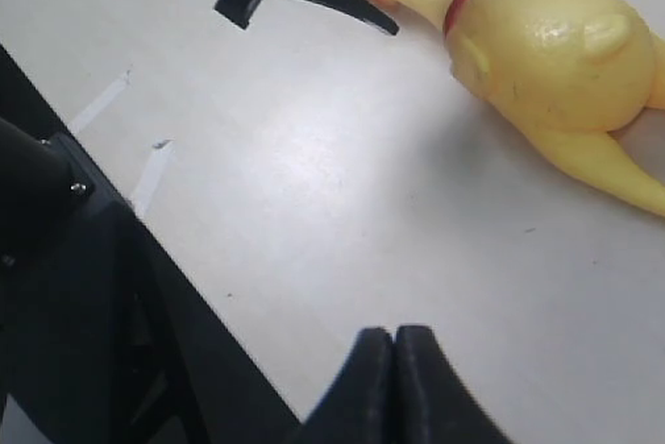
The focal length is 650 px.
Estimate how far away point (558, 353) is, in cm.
33.1
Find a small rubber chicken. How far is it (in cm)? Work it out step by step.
Location: (549, 49)
Opposite edges: (525, 136), (628, 5)
Size in the image = √((628 - 525)² + (136 - 5)²) = 167 px
Actual size ≈ 8.6 cm
Depth = focal length × actual size / size in the image = 650 × 8.6 / 167 = 33.5 cm
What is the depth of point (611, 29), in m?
0.321
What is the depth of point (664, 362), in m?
0.310
